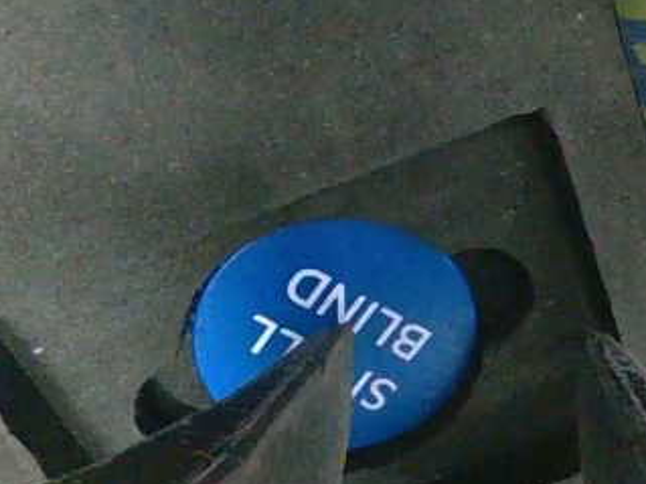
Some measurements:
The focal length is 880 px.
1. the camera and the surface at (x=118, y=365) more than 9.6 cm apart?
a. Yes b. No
a
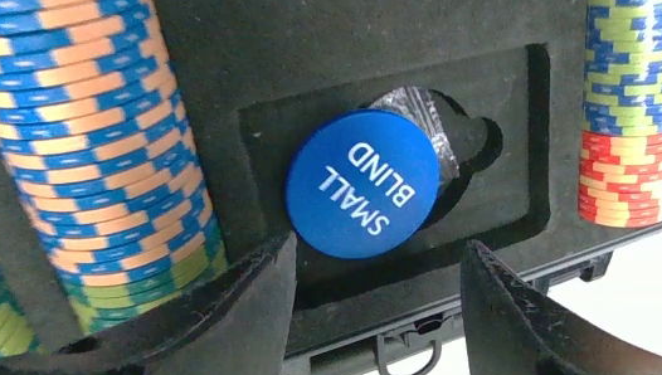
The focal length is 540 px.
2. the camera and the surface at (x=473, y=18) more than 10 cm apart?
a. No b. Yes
b
